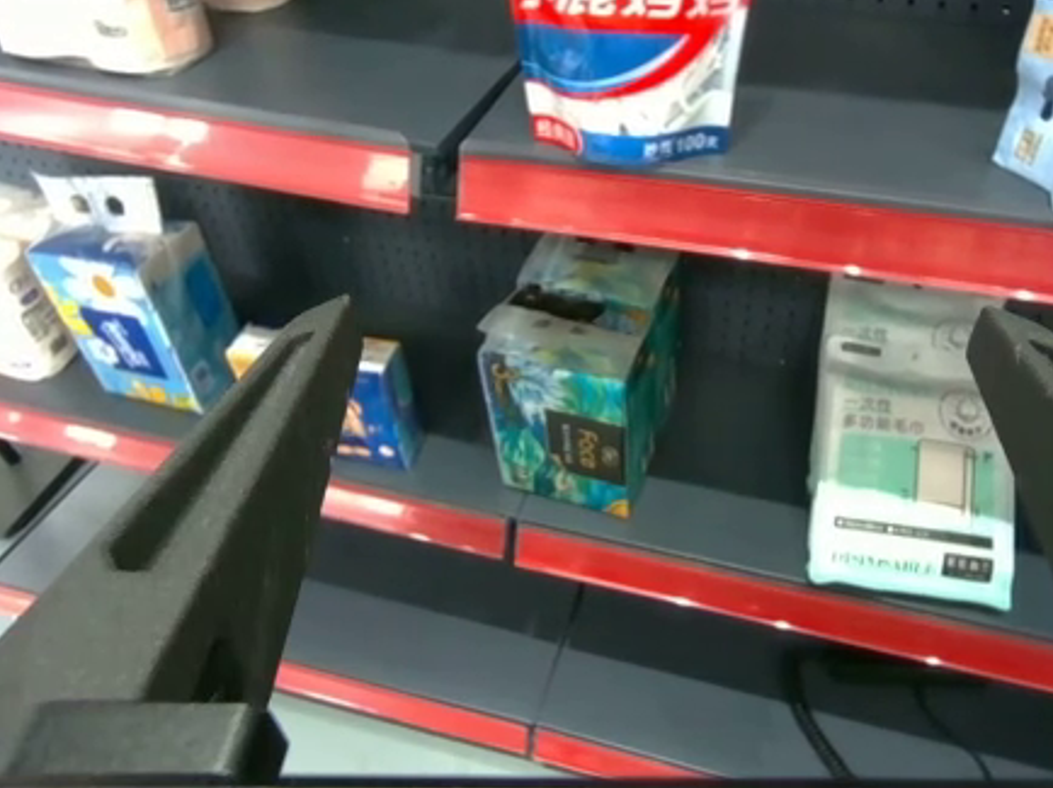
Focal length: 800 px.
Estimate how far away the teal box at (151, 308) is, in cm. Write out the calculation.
True size ≈ 15.1 cm
Opposite edges: (80, 348), (214, 274)
Size in the image = sqrt((214 - 80)^2 + (348 - 274)^2) = 153 px
Distance from the camera = focal length * true size / size in the image = 800 * 15.1 / 153 = 79.0 cm
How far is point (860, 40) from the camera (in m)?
0.623
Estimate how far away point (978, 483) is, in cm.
71.1
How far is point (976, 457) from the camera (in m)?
0.718
